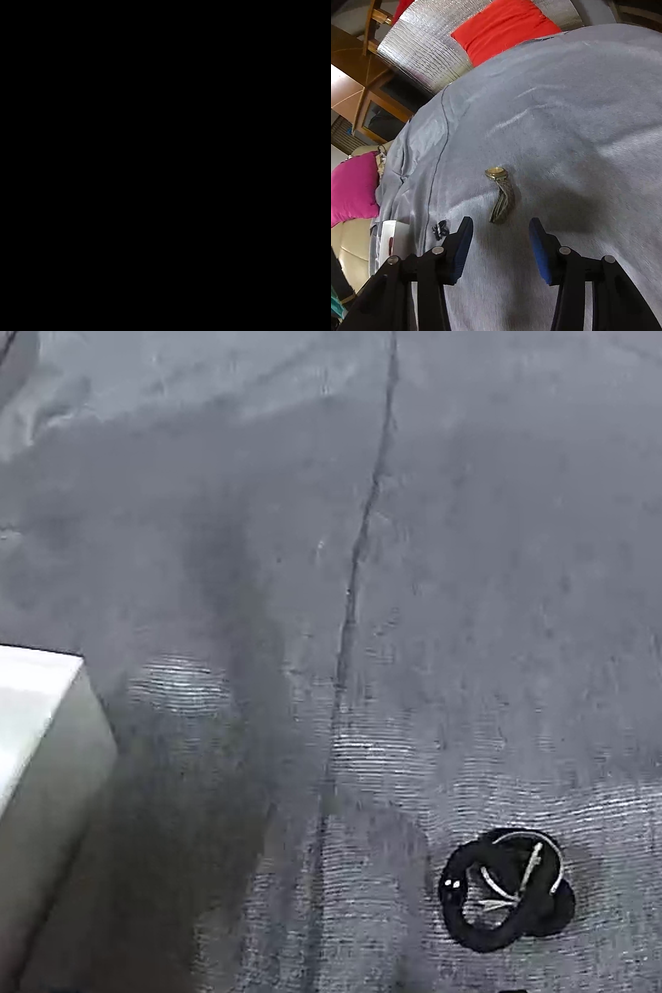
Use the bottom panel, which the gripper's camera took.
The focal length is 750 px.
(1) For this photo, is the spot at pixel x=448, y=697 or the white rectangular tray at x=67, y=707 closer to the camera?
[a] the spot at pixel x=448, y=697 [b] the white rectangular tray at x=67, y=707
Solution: b
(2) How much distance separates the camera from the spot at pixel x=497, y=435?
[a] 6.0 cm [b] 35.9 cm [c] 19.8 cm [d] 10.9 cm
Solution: b
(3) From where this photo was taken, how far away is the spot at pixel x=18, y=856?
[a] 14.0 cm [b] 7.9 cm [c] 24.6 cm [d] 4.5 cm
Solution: a
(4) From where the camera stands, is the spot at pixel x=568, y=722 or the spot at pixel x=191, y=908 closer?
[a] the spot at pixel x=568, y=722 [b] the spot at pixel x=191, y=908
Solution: b
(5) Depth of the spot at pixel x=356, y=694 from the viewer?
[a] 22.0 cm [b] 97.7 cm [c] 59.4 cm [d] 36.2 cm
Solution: a
